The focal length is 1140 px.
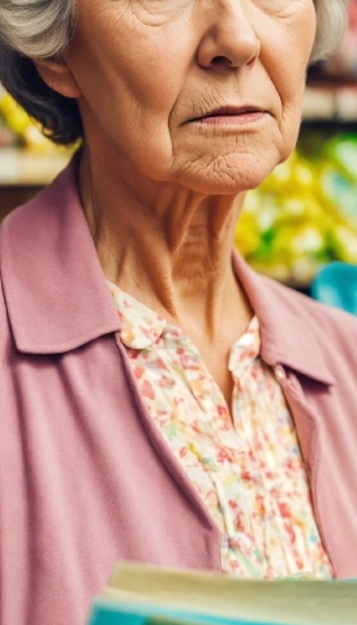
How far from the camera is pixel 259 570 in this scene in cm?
132

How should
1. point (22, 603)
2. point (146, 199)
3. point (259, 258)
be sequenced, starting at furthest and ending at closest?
point (259, 258) > point (146, 199) > point (22, 603)

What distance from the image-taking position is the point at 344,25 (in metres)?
1.62

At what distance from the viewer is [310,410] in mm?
1478

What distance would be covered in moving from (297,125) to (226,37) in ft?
0.67

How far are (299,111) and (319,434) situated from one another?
0.42m

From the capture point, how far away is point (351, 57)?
133 inches

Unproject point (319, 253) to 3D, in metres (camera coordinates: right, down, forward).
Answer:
(0.41, -0.17, 3.27)

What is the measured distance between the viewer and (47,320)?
4.23 feet

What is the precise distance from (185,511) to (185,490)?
0.07ft

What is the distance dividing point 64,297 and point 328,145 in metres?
2.23

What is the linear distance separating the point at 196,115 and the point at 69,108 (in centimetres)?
29

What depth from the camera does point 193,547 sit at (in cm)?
125

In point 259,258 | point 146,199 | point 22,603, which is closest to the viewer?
point 22,603

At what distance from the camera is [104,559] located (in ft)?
3.98

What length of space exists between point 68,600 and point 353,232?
7.56 feet

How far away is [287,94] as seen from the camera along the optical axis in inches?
53.4

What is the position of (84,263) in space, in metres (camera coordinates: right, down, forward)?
(-0.11, -0.06, 1.35)

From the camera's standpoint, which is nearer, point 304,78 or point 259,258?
point 304,78

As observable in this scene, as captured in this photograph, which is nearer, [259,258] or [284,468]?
[284,468]

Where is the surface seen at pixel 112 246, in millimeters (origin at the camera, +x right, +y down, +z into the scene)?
(-82, -82, 1415)

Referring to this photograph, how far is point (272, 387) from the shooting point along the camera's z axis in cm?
150

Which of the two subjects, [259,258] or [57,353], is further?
[259,258]
